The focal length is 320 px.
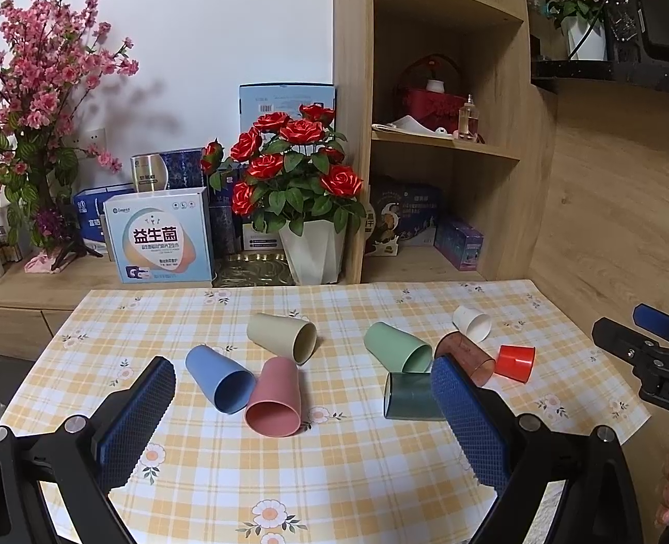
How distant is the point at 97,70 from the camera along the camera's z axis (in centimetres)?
56.7

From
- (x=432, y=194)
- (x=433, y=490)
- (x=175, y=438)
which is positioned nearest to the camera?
(x=433, y=490)

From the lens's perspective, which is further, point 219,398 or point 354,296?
point 354,296

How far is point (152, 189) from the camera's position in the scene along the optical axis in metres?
0.744

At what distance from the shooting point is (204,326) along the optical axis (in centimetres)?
57.5

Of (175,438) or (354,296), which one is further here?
(354,296)

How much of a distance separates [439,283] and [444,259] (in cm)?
20.9

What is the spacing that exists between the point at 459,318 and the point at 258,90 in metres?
0.761

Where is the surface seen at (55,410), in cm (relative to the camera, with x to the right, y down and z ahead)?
(-43.2, 22.7, 31.9)

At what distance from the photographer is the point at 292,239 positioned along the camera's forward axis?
0.702m

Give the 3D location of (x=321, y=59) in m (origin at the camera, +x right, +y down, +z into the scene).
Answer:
(-0.025, -0.641, 0.811)

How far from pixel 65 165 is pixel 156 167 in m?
0.388

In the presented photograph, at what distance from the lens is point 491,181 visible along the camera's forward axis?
31.81 inches

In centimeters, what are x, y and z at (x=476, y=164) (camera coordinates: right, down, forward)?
(44.1, -32.3, 86.6)

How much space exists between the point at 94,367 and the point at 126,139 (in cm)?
76.6

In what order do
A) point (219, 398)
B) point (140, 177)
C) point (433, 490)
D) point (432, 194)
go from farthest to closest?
point (432, 194)
point (140, 177)
point (219, 398)
point (433, 490)

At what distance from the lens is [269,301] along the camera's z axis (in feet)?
2.203

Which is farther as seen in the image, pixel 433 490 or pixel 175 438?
pixel 175 438

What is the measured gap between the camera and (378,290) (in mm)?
738

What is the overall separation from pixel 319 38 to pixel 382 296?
77.6cm

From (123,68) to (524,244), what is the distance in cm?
118.6

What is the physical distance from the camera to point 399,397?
0.390 metres

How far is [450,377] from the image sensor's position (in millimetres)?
100
